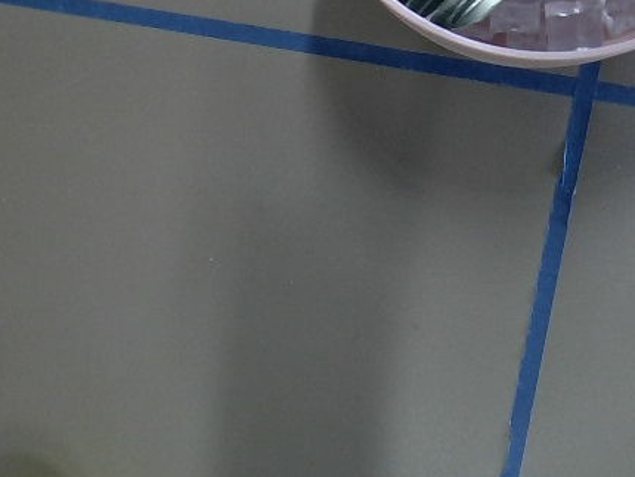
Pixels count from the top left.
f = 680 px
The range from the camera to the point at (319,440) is 36.6 cm.
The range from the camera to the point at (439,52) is 35.9 cm.
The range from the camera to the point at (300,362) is 36.9 cm.
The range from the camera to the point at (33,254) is 39.8 cm.
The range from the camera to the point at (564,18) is 30.1 cm.
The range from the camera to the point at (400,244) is 36.0 cm.
